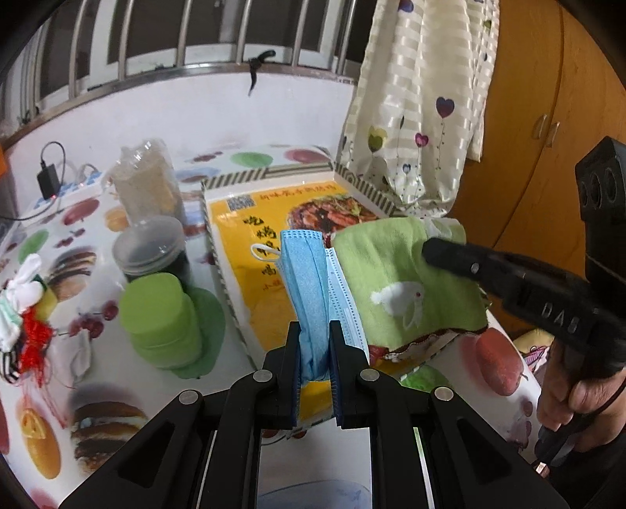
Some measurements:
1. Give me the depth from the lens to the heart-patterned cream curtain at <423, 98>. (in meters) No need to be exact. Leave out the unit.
0.54
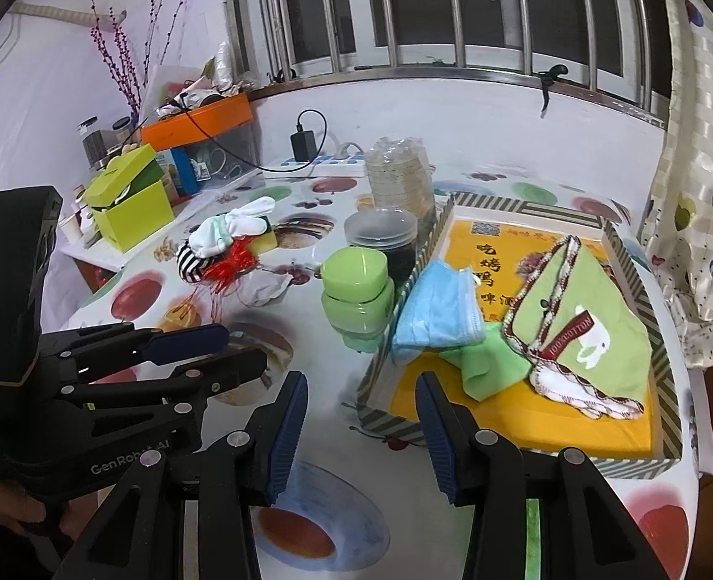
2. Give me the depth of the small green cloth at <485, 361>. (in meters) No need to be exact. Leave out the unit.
0.19
